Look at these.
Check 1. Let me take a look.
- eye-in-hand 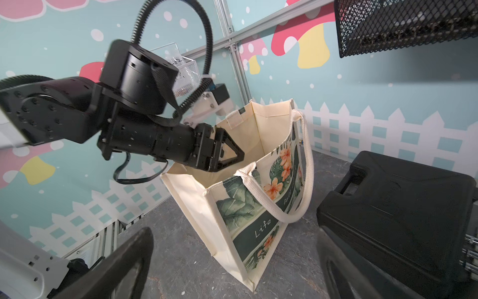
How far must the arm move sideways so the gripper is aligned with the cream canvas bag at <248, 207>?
Maybe 2.0 cm right.

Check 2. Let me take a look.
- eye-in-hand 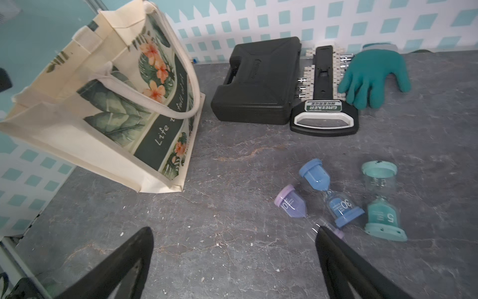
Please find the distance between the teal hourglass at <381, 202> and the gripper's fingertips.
Looks like 25.6 cm.

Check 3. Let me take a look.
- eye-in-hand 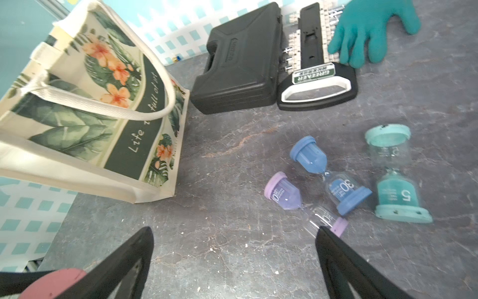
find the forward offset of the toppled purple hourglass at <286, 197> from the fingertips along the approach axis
11.2 cm.

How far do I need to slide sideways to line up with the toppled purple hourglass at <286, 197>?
Best guess: 6.9 cm right.

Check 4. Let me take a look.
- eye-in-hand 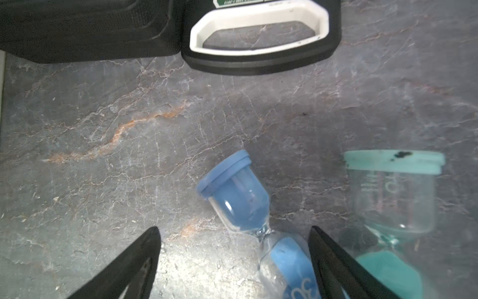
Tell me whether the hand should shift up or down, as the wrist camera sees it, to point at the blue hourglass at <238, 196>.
Go up.

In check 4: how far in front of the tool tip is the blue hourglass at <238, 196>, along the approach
About 1.9 cm, forward only.

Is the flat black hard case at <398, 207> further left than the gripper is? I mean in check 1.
No.

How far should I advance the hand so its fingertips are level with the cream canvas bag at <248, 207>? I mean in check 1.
The cream canvas bag at <248, 207> is 14.6 cm ahead.

